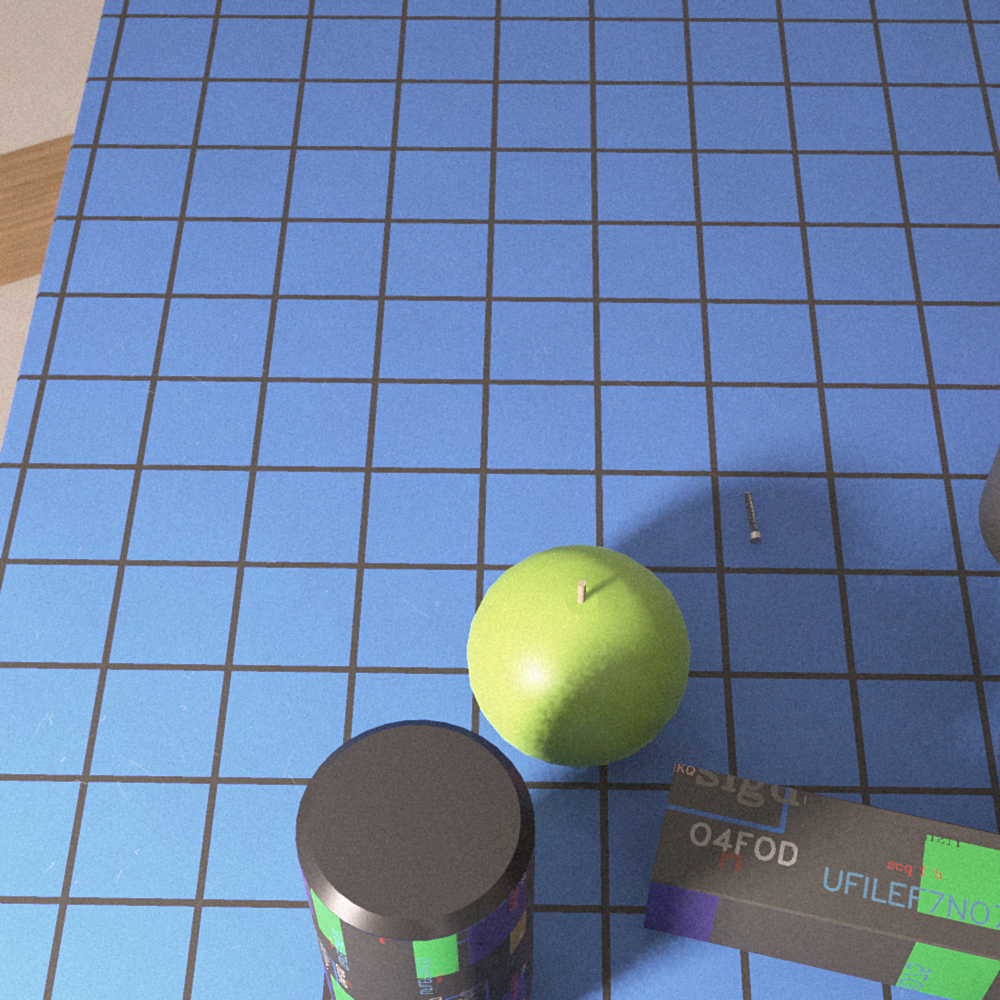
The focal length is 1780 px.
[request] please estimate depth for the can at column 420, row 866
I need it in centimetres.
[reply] 47.7
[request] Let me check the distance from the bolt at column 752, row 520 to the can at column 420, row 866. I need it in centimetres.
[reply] 25.8
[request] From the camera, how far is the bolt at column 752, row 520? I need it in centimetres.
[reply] 68.7
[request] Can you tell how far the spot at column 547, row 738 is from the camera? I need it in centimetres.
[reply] 58.9
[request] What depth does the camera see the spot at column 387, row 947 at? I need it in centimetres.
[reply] 47.5
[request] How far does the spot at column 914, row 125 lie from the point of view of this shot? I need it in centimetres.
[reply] 82.0
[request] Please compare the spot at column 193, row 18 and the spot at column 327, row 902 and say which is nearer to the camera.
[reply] spot at column 327, row 902
